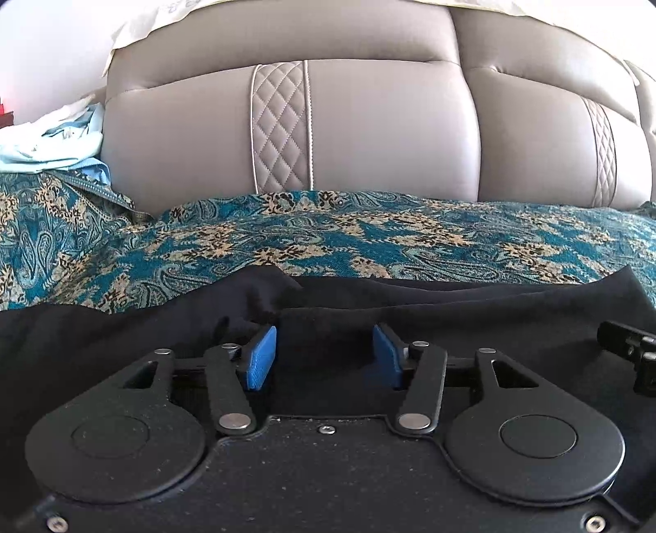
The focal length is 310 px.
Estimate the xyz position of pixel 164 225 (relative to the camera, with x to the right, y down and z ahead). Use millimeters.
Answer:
(-227, -46, 380)

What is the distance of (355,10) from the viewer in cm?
39.6

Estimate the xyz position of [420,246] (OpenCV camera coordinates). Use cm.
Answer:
(8.4, -1.1, 26.7)

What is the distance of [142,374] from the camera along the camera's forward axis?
78 millimetres

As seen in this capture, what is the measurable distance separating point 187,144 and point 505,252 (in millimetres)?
450

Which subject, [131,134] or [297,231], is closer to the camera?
[297,231]

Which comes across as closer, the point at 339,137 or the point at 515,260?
the point at 515,260

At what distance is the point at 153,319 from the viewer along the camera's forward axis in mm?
155

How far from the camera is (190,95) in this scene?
16.05 inches

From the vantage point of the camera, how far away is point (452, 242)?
27.2 cm

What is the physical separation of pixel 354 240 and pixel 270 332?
17.1 centimetres

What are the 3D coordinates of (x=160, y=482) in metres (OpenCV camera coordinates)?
(-0.030, 0.040, 0.037)

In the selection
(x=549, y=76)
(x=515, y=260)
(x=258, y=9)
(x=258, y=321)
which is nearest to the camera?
(x=258, y=321)

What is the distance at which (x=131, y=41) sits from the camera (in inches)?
14.93

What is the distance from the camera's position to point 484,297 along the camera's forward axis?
0.555ft

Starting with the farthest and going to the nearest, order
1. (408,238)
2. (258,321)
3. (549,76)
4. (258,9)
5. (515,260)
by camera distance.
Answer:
(549,76), (258,9), (408,238), (515,260), (258,321)

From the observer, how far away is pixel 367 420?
61mm

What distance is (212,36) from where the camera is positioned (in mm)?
398

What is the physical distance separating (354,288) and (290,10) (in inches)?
19.34

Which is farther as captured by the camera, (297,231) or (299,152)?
(299,152)

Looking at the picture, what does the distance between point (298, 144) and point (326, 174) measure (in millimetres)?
60

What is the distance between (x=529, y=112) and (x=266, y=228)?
1.671ft

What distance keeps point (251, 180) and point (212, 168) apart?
0.065 meters
